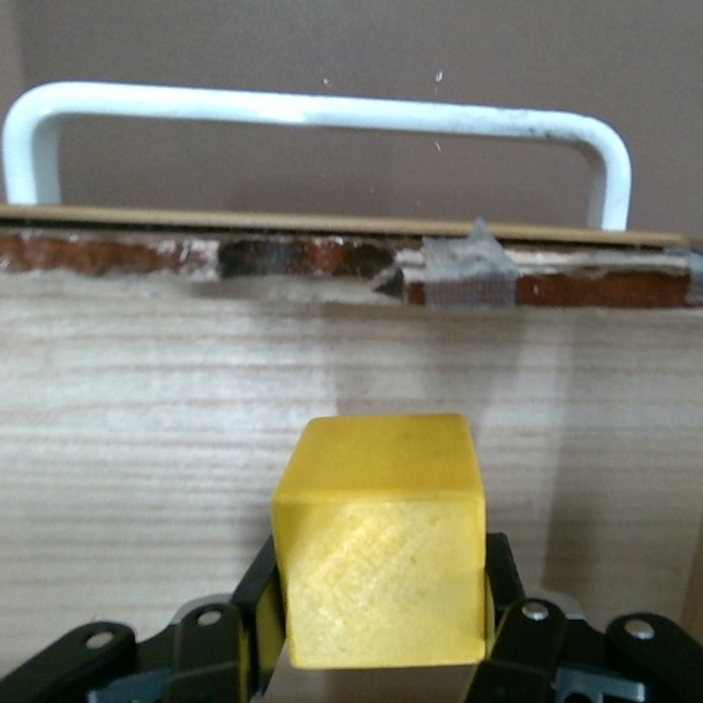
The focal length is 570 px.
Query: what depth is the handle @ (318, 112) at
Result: 5.7 inches from the camera.
